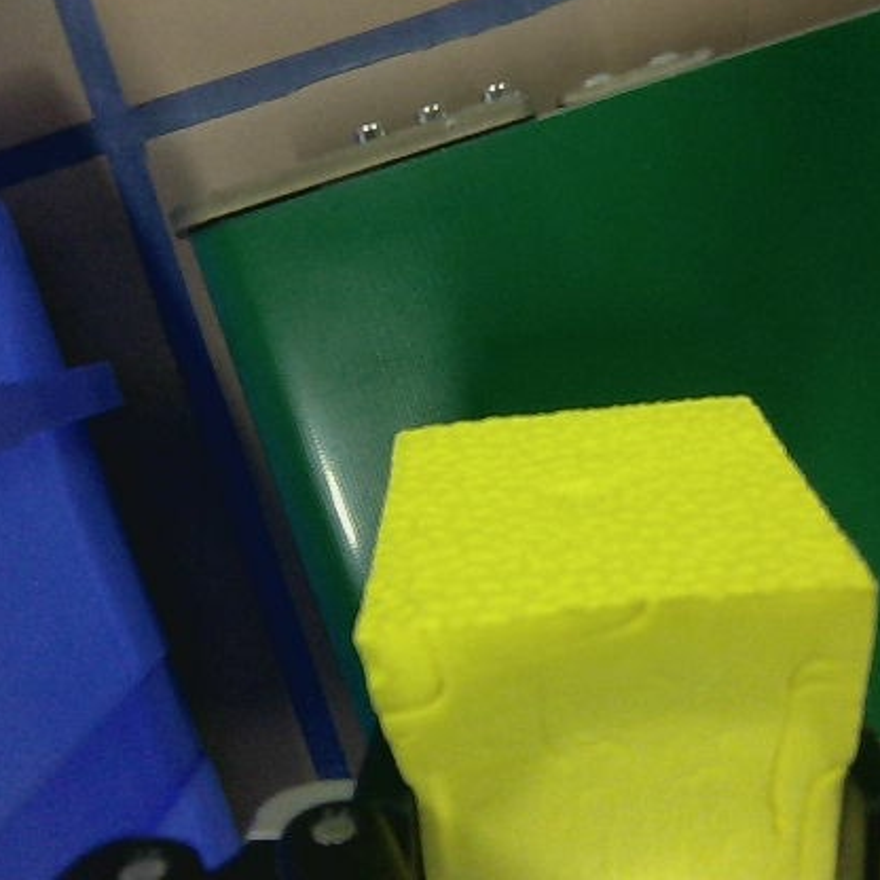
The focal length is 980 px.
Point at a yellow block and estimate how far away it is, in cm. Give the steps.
Location: (620, 610)
Endpoints: (356, 638), (870, 638)
Apparent size = 870 - 356 = 514 px
True size ≈ 6.5 cm
Depth = focal length · true size / apparent size = 980 · 6.5 / 514 = 12.4 cm
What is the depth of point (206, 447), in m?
0.28
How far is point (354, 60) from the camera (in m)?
0.27
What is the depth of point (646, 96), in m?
0.20
